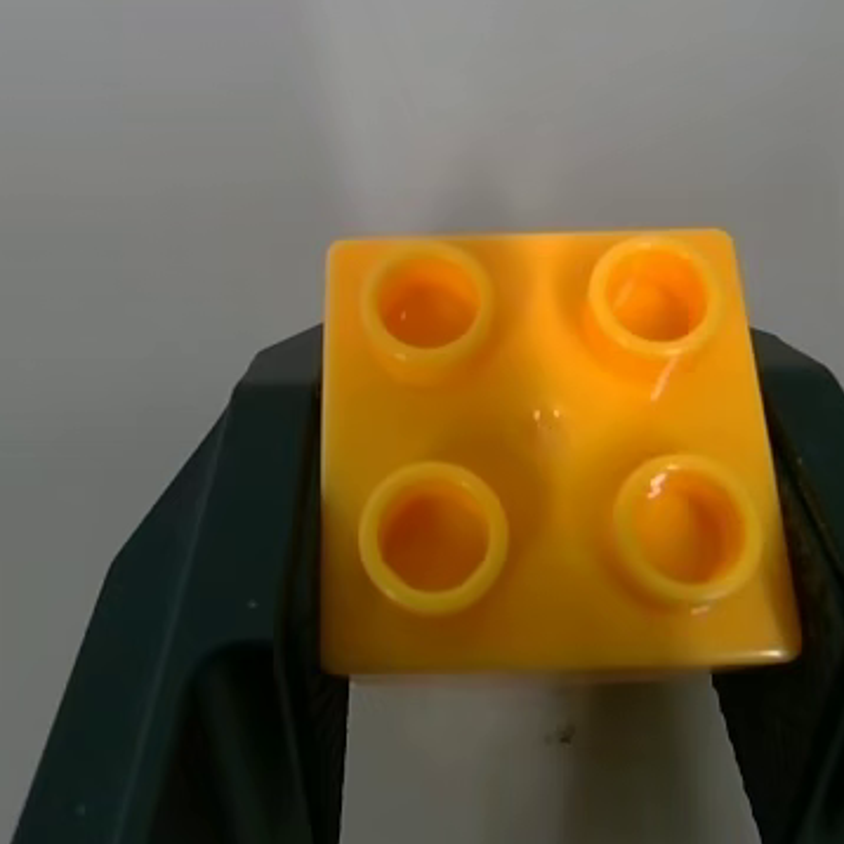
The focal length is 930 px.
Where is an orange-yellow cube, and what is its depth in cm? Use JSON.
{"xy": [548, 451], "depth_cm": 7.0}
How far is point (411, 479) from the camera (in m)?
0.066
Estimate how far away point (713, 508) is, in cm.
6.7
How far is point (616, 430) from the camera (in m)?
0.070
